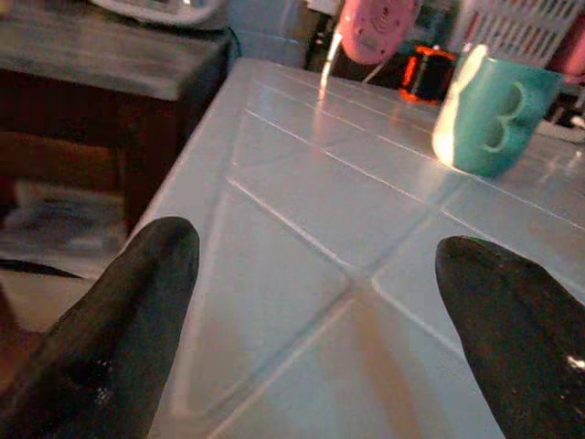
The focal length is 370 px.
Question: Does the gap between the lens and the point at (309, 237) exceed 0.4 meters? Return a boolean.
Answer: false

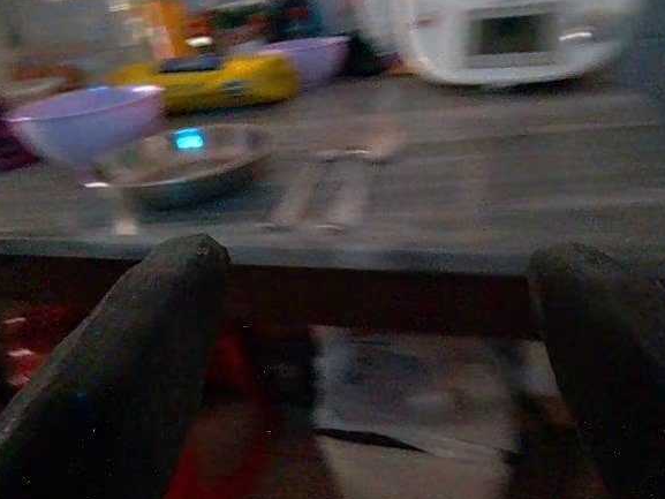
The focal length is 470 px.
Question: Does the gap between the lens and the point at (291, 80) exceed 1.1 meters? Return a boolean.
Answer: false

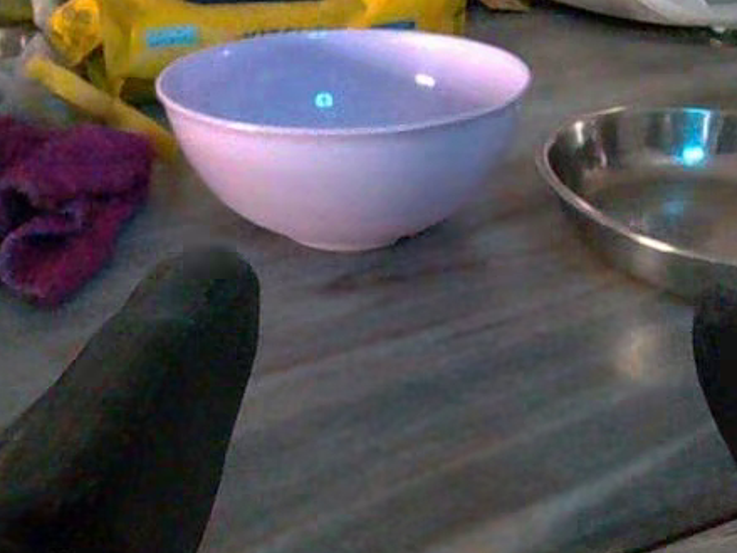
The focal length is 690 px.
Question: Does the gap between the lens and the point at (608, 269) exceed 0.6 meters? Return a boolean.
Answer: false

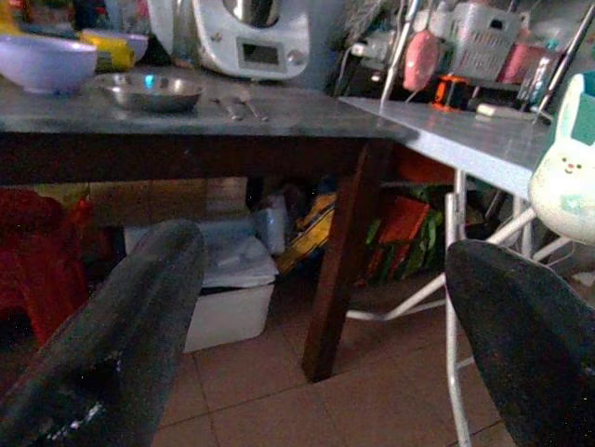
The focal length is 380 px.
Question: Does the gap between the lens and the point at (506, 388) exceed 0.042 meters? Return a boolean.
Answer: true

